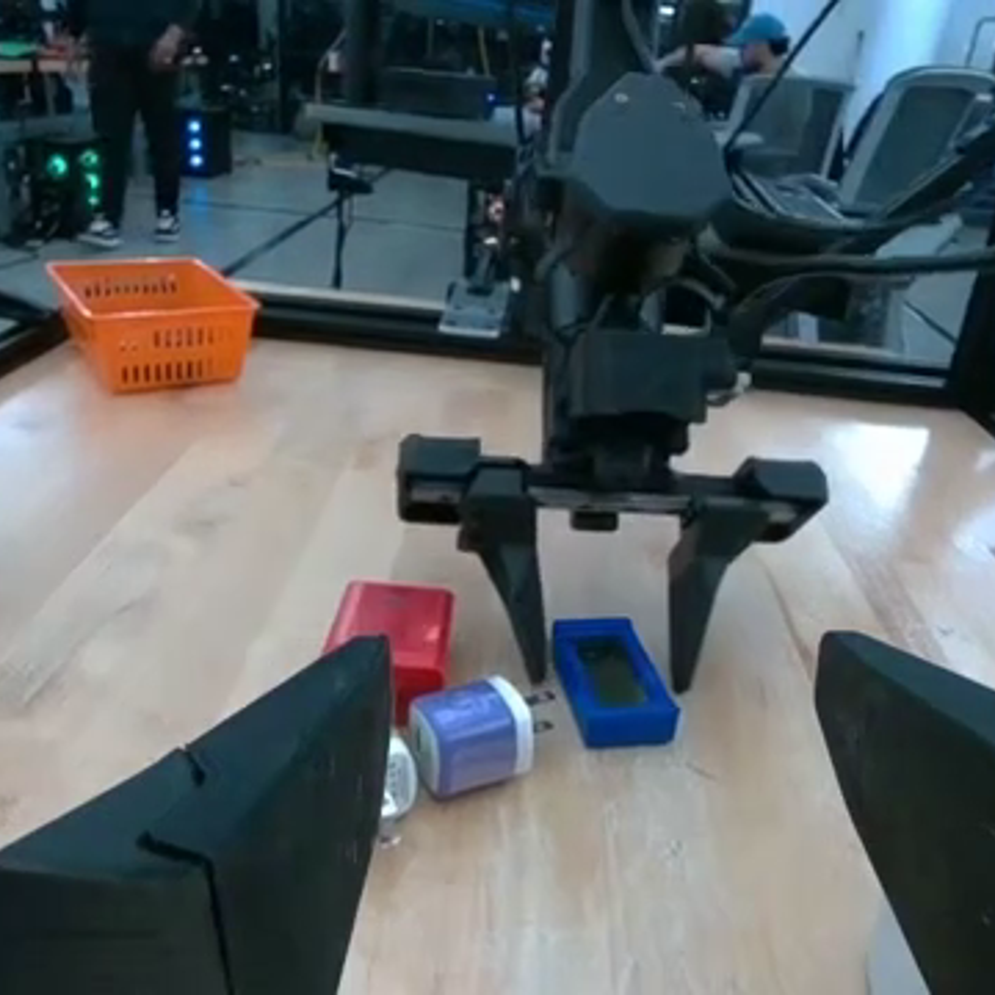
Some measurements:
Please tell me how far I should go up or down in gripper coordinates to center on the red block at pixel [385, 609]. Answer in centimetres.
down 10.5
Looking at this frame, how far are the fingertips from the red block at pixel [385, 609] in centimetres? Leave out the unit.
25.6
